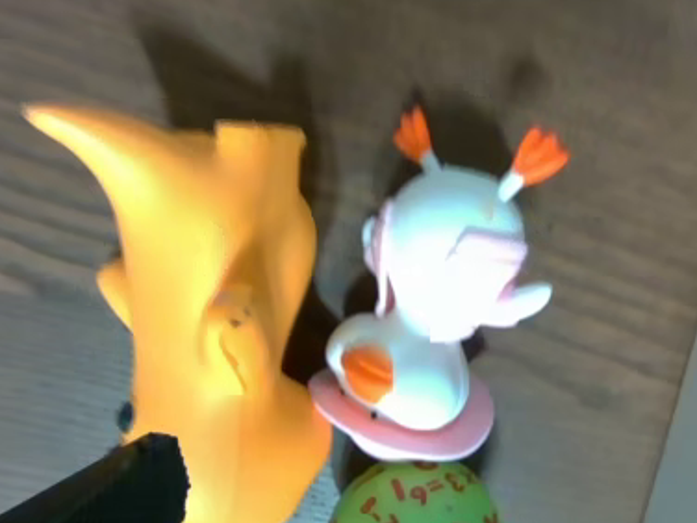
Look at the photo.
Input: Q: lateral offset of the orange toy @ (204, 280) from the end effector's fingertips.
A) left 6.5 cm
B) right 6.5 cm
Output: A) left 6.5 cm
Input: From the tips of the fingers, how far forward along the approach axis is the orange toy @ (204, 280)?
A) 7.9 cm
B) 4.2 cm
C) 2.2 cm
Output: A) 7.9 cm
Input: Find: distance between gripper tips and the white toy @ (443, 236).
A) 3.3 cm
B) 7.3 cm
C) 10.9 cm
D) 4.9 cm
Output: C) 10.9 cm
